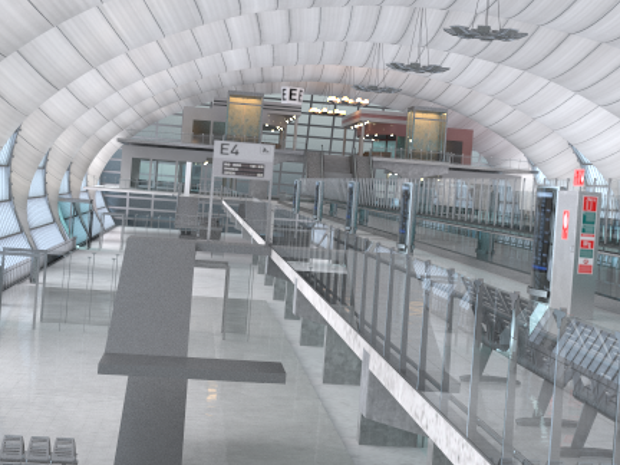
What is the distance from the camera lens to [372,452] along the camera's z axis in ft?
107

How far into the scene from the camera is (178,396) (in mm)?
30505

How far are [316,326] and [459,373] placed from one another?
4486 cm

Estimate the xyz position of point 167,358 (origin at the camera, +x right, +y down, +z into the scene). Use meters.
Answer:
(-2.87, 2.53, 26.02)

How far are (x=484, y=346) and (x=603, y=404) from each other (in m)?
2.41

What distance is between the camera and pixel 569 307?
58.9ft

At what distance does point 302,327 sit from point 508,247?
27.2m

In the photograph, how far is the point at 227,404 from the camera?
37.9 m

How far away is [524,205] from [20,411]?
1449 cm

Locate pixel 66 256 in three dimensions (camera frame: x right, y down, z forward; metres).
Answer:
(-9.80, 0.94, 52.08)

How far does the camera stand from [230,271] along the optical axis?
173 ft

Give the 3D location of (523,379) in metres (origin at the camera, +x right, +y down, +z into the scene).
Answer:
(1.20, 0.82, 7.12)

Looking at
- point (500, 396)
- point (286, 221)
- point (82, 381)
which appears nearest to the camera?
point (500, 396)

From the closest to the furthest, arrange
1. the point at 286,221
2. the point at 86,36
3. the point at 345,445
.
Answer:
the point at 286,221, the point at 345,445, the point at 86,36

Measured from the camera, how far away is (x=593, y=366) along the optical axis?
588cm

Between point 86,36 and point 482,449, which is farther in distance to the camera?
point 86,36

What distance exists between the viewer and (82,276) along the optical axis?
52.2 metres

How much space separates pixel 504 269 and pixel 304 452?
26.4 feet

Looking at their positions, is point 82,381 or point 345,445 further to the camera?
point 82,381

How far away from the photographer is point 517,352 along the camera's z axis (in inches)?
287

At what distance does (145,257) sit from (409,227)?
7.02 metres

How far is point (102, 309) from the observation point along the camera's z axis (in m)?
52.3
